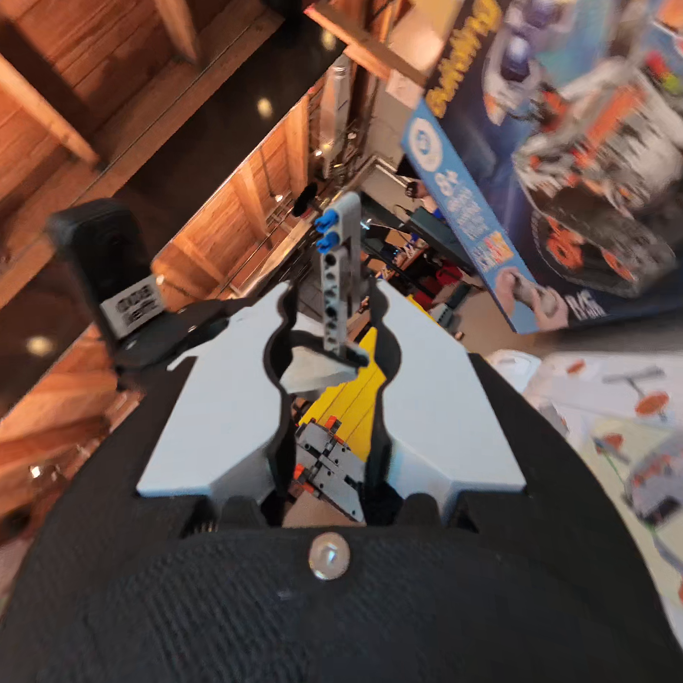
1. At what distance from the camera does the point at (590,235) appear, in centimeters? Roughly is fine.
Looks like 21 centimeters.
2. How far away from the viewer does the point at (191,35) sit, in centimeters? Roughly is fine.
I'd say 254 centimeters.
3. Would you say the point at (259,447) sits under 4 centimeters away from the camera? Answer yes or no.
No.
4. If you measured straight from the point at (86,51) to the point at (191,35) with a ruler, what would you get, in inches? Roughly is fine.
About 30 inches apart.
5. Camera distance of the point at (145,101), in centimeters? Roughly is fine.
About 281 centimeters.
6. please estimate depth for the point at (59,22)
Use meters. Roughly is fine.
Roughly 2.04 meters from the viewpoint.
